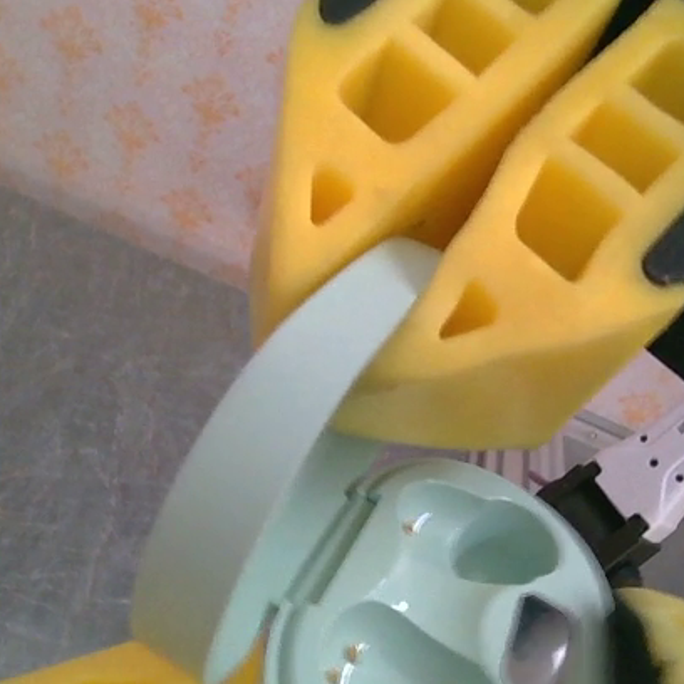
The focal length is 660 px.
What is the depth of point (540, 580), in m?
0.088
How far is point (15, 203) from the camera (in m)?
0.660
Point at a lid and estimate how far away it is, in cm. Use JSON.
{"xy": [223, 559], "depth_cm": 5.6}
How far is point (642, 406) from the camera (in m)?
0.783
